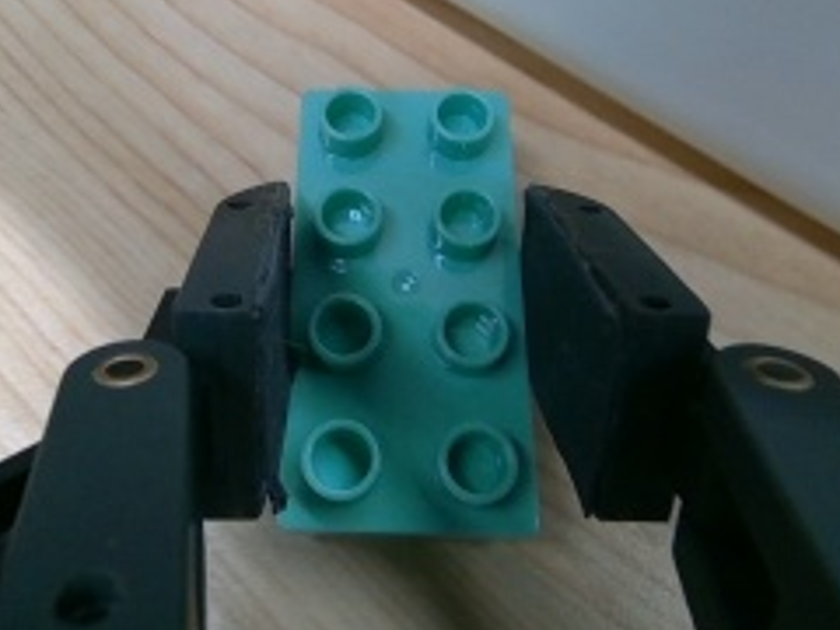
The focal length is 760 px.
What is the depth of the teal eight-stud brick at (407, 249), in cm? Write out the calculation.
Physical span ~ 6.1 cm
Endpoints: (407, 92), (407, 533)
Span in pixels = 533 - 92 = 441 px
Distance = focal length * physical span / span in pixels = 760 * 6.1 / 441 = 10.5 cm
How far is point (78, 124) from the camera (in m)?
0.137
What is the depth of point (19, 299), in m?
0.122
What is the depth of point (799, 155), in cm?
10.5
